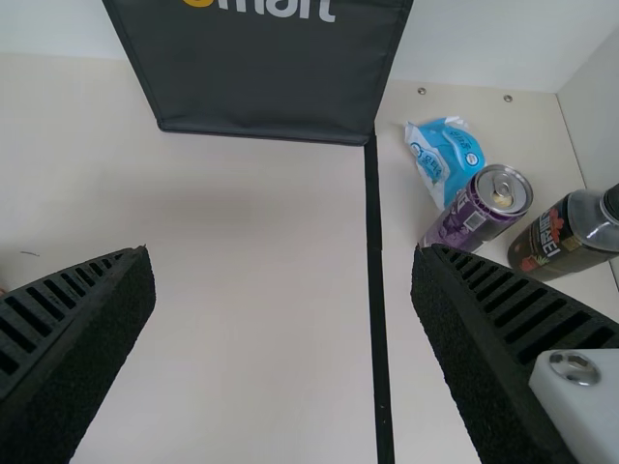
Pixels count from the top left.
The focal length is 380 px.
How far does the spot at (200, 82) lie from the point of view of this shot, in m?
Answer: 0.445 meters.
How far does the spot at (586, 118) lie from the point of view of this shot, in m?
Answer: 0.541 meters.
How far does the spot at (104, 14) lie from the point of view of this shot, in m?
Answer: 0.508 meters.
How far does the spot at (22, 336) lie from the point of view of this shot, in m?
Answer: 0.074 meters.
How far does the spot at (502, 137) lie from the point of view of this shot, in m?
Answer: 0.562 meters.
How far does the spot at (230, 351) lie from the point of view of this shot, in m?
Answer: 0.410 meters.
